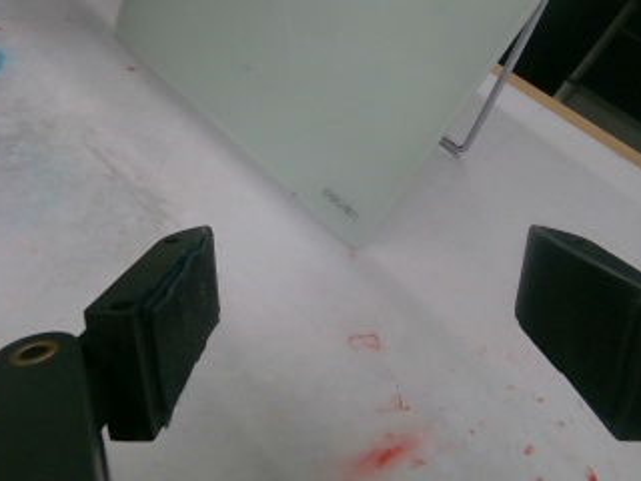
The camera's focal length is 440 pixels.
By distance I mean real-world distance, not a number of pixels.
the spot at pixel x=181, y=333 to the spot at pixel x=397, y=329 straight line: 12.6 cm
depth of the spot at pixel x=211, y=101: 24.3 cm
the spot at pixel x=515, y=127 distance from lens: 35.8 cm
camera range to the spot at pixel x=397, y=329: 18.9 cm
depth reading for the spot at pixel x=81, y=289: 16.1 cm
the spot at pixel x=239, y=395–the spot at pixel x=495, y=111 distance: 32.4 cm
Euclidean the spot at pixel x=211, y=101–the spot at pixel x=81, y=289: 12.9 cm
